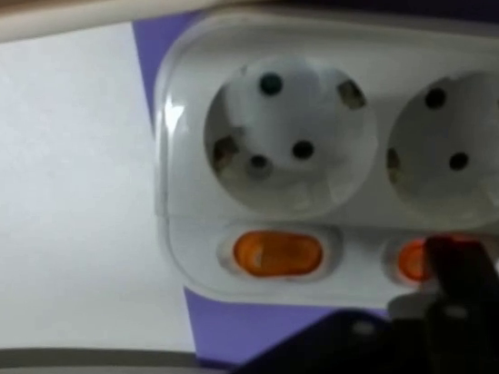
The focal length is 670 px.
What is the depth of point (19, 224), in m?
0.196
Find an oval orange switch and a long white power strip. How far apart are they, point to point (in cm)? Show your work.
Oval orange switch: pixel (271, 253), depth ≈ 16.2 cm
Long white power strip: pixel (364, 131), depth ≈ 15.5 cm
Offset across the image ≈ 3.7 cm
Depth offset = 16.2 - 15.5 = 0.7 cm
Straight-line distance = √(offset across the image² + depth offset²) = √(3.7² + 0.7²) = 3.8 cm
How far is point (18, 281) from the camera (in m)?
0.204
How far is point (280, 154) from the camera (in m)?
0.167
